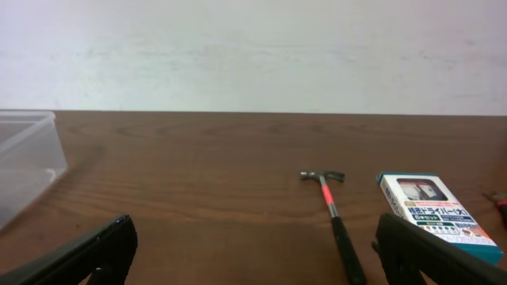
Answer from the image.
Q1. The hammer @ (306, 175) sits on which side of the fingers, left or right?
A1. right

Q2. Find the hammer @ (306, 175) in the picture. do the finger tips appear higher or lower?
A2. lower

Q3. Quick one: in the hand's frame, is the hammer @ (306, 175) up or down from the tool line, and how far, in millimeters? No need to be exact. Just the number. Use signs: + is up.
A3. -145

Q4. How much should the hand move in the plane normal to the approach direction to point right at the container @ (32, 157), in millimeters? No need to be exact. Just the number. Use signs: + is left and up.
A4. +300, -93

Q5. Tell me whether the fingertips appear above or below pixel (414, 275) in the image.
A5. above

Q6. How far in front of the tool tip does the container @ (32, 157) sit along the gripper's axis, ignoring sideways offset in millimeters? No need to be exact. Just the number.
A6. 233

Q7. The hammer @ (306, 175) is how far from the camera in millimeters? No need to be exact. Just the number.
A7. 404

